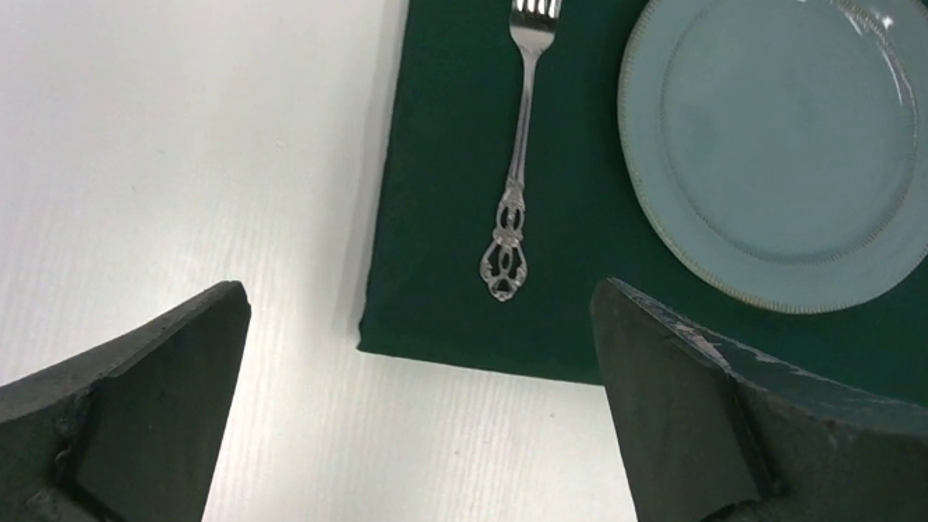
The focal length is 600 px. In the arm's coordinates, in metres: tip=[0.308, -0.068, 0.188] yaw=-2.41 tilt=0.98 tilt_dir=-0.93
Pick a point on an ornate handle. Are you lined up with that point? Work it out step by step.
Ornate handle: at (501, 265)
Where the gripper would land if lowered straight down: (376, 284)
Offset right in the picture: about 0.067 m
Offset up in the picture: about 0.009 m
Picture right, in the arm's axes = (cos(yaw), sin(yaw)) = (cos(-2.41), sin(-2.41)) = (-0.744, -0.668)
Picture up, in the arm's axes = (-sin(yaw), cos(yaw)) = (0.668, -0.744)
Move = offset right * picture right + offset up * picture up = 0.067 * (-0.744, -0.668) + 0.009 * (0.668, -0.744) = (-0.044, -0.051) m
Target = tip + move = (0.308, -0.068) + (-0.044, -0.051) = (0.264, -0.119) m
Length of the move = sqrt((-0.044)^2 + (-0.051)^2) = 0.067 m
Lined up (within 0.02 m)? 0.067 >= 0.02, so no
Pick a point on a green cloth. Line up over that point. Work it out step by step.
Green cloth: at (884, 345)
Where the gripper would land if lowered straight down: (376, 284)
Offset right in the picture: about 0.304 m
Offset up in the picture: about -0.039 m
Picture right, in the arm's axes = (cos(yaw), sin(yaw)) = (cos(-2.41), sin(-2.41)) = (-0.744, -0.668)
Picture up, in the arm's axes = (-sin(yaw), cos(yaw)) = (0.668, -0.744)
Move = offset right * picture right + offset up * picture up = 0.304 * (-0.744, -0.668) + (-0.039) * (0.668, -0.744) = (-0.252, -0.174) m
Target = tip + move = (0.308, -0.068) + (-0.252, -0.174) = (0.056, -0.242) m
Length of the move = sqrt((-0.252)^2 + (-0.174)^2) = 0.306 m
Lined up already (within 0.02 m)? 0.306 >= 0.02, so no
